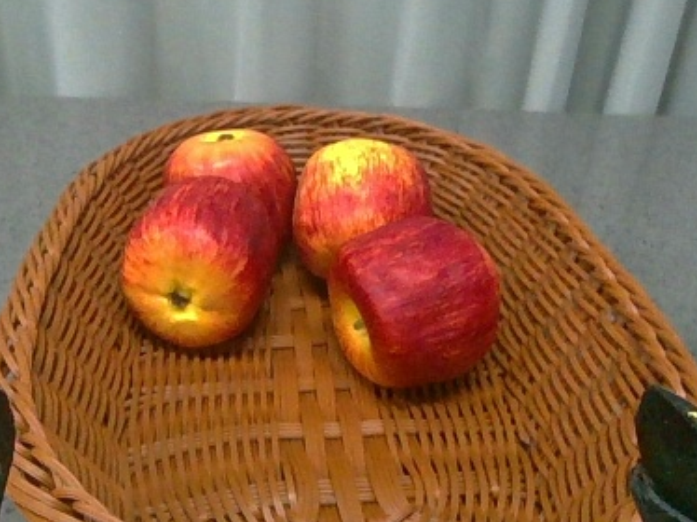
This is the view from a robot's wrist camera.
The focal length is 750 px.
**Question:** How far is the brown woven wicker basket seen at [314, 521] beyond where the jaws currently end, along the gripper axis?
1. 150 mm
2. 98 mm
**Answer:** 2

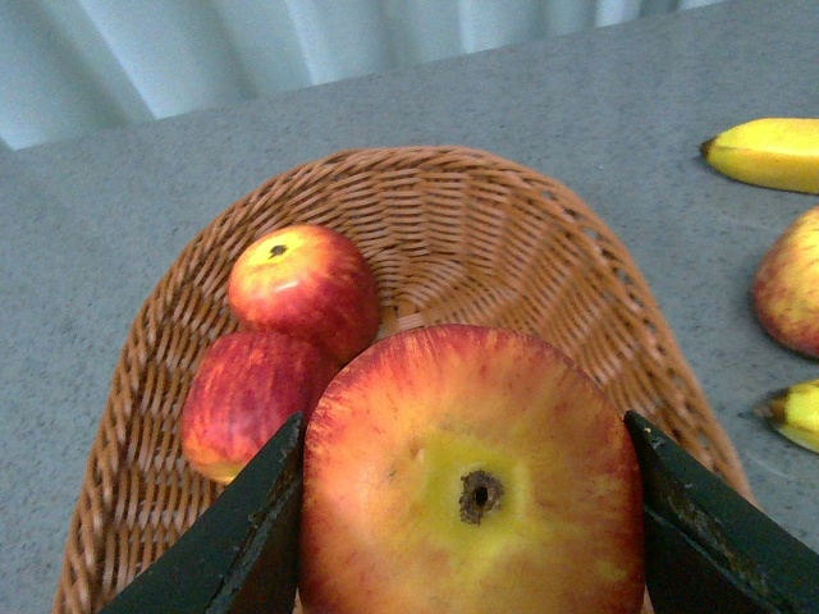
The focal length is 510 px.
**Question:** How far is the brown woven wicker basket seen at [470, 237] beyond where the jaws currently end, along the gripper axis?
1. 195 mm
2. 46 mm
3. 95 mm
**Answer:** 1

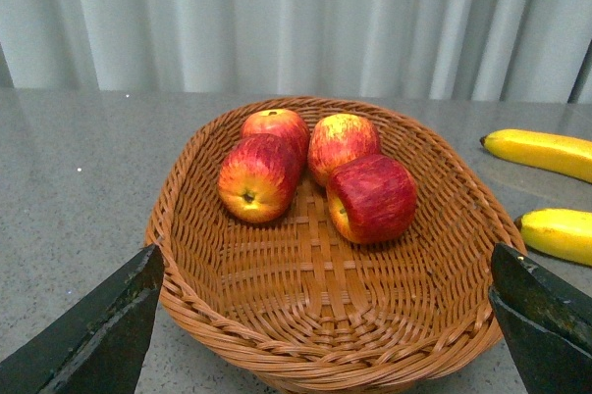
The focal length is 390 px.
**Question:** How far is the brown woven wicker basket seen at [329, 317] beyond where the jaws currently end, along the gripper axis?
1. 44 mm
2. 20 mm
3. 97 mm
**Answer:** 3

